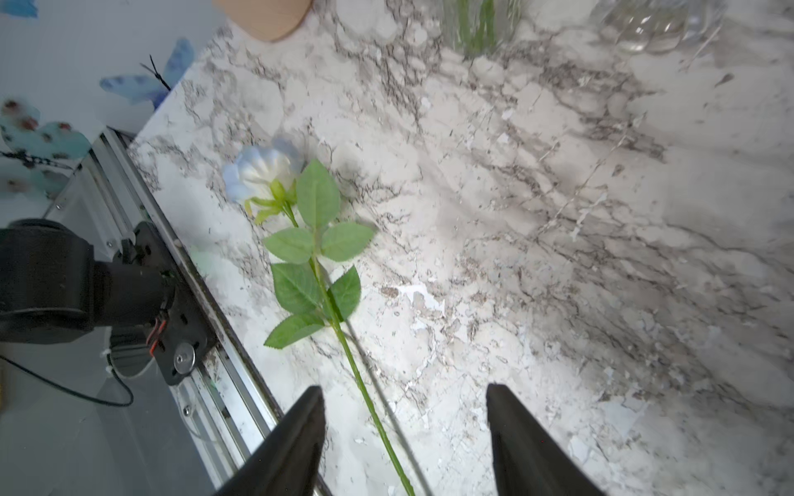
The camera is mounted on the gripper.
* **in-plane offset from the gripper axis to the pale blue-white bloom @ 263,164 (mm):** left 123, then up 39
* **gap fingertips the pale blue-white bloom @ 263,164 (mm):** 228
